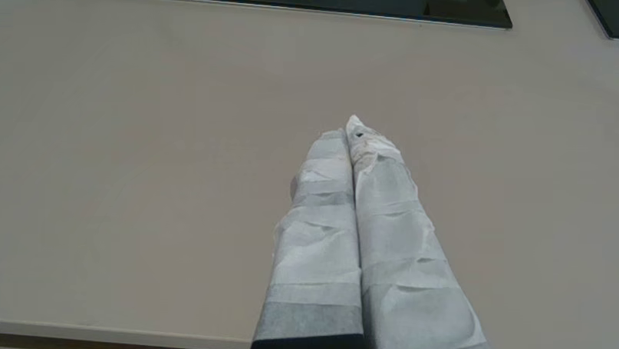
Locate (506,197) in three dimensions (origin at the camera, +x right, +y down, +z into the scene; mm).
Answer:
(114, 13, 286)

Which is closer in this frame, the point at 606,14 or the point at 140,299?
the point at 140,299

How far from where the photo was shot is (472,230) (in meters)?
0.271

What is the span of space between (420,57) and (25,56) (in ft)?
0.911

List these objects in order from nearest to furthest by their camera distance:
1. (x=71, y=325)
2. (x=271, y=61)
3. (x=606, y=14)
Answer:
1. (x=71, y=325)
2. (x=271, y=61)
3. (x=606, y=14)

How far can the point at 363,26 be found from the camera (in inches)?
14.98

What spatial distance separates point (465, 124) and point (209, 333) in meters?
0.205

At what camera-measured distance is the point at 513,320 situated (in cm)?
24.1

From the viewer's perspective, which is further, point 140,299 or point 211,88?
point 211,88

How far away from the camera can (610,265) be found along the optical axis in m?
0.262

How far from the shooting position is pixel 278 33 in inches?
14.52

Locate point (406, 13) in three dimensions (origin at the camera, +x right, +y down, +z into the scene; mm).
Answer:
(78, -129, 395)

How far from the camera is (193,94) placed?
12.76 inches

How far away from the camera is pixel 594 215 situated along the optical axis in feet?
0.925

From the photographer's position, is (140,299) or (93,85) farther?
(93,85)

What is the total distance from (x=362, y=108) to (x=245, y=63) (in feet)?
0.292

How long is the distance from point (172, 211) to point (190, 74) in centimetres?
11.2

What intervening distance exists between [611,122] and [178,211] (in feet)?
0.942

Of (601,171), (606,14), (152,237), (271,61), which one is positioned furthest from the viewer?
(606,14)

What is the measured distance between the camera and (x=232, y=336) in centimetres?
22.8

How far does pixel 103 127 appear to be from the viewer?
302mm

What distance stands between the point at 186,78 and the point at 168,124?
4.4cm

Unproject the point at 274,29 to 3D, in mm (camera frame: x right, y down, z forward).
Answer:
(-26, -109, 371)
